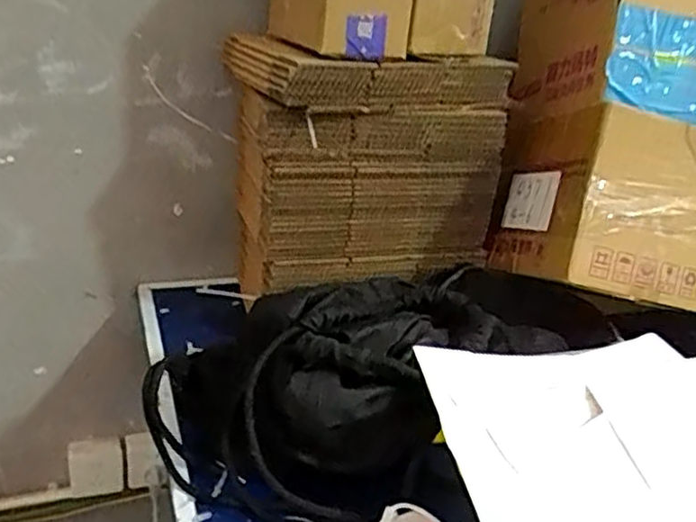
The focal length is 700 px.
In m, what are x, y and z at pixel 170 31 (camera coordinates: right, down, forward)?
(-0.254, -0.328, 0.996)

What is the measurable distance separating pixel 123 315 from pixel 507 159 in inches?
25.97

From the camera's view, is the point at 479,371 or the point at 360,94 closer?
the point at 479,371

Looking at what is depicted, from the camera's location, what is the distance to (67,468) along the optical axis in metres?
1.200

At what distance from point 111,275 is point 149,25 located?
1.278 feet

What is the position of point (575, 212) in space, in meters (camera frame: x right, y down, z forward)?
(0.268, -0.057, 0.830)

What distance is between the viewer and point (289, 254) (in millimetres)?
937

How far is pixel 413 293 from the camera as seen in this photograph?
0.812 meters

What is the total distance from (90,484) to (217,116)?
0.690 m

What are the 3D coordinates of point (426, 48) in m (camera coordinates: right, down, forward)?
(0.096, -0.261, 0.861)

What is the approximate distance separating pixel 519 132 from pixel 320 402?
58.4 centimetres

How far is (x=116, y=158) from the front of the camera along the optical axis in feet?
3.484

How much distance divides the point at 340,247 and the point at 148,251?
0.356 metres

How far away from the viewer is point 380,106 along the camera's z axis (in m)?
0.859

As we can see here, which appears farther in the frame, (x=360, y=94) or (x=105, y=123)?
(x=105, y=123)

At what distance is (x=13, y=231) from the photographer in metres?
1.026

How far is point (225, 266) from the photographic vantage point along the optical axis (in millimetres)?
1135

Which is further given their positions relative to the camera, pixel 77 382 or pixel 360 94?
pixel 77 382

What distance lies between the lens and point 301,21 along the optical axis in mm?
886

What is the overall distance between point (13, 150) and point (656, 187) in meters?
0.868

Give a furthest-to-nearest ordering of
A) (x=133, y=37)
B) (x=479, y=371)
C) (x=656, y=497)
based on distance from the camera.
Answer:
(x=133, y=37), (x=479, y=371), (x=656, y=497)

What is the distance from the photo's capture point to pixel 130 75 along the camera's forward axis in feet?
3.342

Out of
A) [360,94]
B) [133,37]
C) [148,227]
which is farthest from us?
[148,227]
